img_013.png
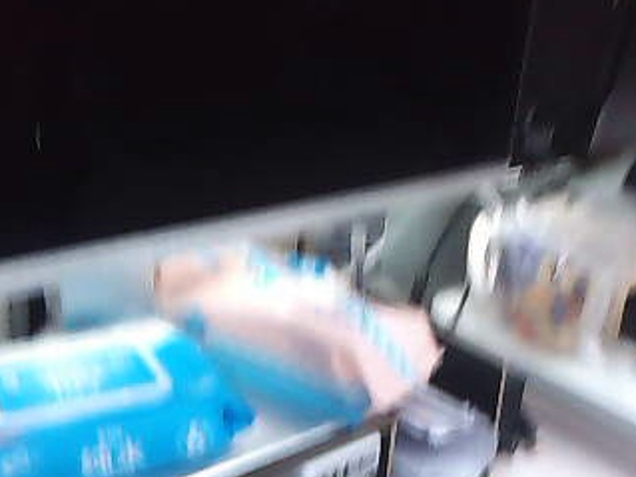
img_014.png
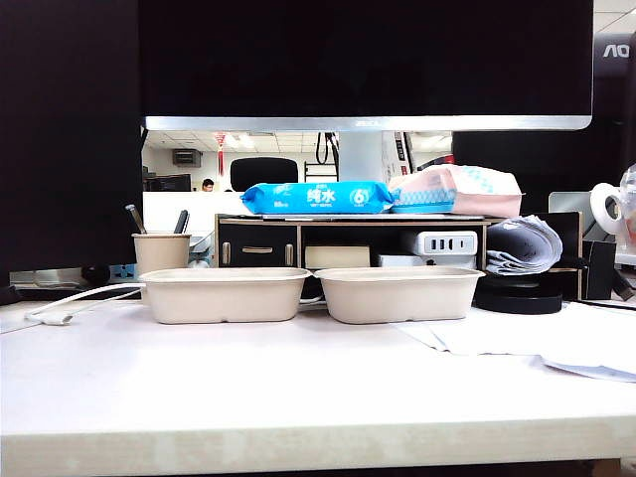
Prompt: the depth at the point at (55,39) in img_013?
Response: 495 mm

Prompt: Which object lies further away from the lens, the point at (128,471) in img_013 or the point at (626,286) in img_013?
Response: the point at (626,286) in img_013

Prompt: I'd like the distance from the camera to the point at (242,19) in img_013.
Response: 562 mm

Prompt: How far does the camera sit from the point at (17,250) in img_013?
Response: 515 mm

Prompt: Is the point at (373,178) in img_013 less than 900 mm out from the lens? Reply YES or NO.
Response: YES

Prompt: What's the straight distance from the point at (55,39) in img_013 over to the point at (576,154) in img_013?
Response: 613 mm

